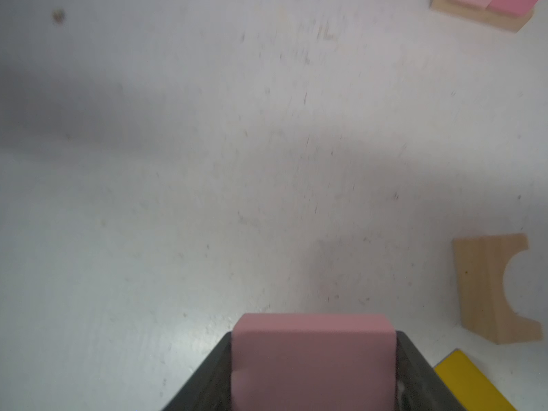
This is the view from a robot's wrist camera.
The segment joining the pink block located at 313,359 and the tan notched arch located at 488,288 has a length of 4.7in.
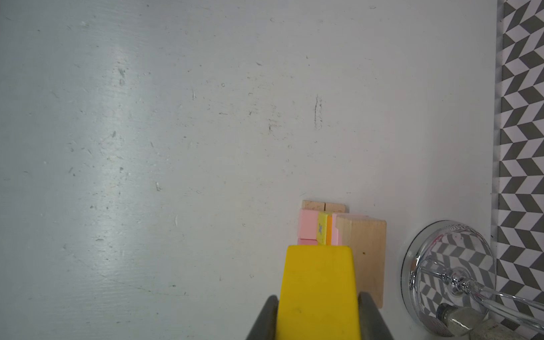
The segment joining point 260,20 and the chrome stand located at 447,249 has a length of 14.3in.
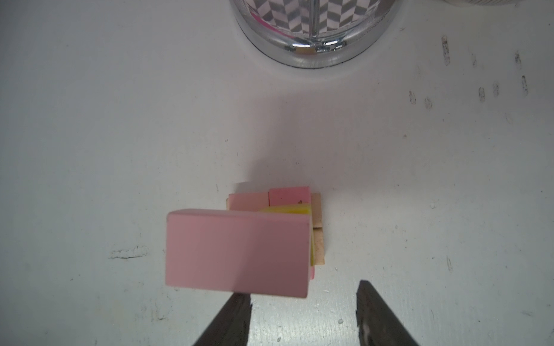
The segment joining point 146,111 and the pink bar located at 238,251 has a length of 7.1in.
